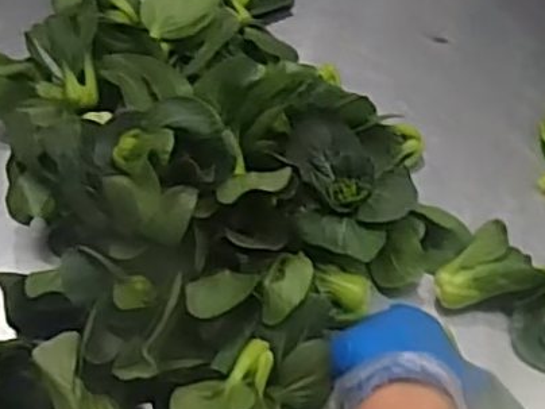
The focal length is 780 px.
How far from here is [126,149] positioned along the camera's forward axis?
0.533m

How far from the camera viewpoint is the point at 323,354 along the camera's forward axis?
52.6cm

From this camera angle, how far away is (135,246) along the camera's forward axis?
22.15 inches

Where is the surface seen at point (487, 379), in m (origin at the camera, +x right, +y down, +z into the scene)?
(0.154, 0.123, 0.546)

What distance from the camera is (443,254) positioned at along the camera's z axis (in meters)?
0.614

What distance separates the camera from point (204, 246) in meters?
0.542

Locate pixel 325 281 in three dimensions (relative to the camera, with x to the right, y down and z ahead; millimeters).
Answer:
(41, 55, 566)

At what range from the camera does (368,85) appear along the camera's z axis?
734mm

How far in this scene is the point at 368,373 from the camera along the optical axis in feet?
1.496

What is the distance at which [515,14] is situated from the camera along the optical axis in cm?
78.7

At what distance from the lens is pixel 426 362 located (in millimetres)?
437

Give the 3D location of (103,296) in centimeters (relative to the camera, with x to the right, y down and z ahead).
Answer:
(-10.7, 5.8, 52.0)
